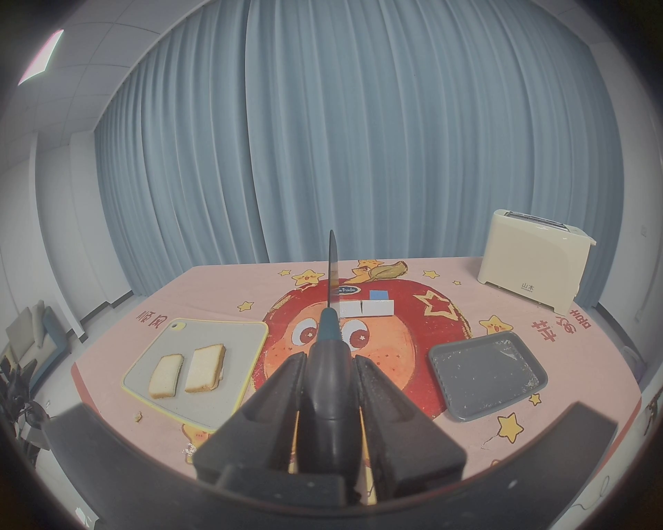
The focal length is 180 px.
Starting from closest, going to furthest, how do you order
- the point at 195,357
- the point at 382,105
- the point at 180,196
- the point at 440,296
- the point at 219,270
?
1. the point at 195,357
2. the point at 440,296
3. the point at 219,270
4. the point at 382,105
5. the point at 180,196

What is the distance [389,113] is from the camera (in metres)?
0.665

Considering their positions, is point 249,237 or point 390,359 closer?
point 390,359

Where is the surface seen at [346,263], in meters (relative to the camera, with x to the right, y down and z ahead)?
(0.043, -0.005, 0.511)

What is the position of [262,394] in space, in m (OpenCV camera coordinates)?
(-0.026, 0.050, 0.057)

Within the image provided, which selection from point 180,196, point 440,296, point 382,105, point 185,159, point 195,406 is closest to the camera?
point 195,406

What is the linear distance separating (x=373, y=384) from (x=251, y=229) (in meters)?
1.123

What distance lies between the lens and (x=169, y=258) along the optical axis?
1.372m

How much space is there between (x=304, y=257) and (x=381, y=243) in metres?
0.450

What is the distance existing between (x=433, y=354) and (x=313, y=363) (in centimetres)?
20.5

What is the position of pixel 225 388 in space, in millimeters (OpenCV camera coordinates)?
(-140, 162, 187)

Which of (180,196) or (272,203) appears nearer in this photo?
(272,203)

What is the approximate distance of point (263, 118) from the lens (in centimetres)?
77.0

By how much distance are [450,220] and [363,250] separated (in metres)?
0.502

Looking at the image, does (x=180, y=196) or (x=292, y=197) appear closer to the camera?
(x=292, y=197)

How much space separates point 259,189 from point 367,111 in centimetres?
68.1

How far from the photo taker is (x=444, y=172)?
0.720 m

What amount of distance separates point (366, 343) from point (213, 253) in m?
1.407

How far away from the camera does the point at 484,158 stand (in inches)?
24.97

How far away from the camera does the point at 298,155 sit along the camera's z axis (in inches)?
33.56

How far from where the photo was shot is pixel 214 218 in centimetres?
110.4

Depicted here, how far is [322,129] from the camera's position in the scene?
749 mm

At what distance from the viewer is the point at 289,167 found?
2.798 feet
